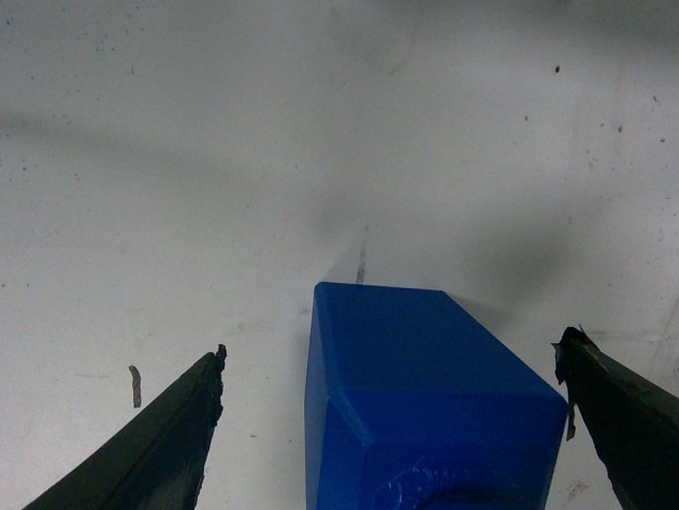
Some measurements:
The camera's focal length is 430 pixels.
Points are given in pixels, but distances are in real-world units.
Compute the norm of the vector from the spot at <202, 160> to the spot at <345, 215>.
4.7 cm
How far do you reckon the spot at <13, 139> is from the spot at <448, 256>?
13.8 cm
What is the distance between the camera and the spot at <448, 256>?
14.4 cm
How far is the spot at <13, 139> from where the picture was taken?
12.4 cm
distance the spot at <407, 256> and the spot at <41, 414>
13.4 cm
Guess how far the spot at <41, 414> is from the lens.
14.2 cm
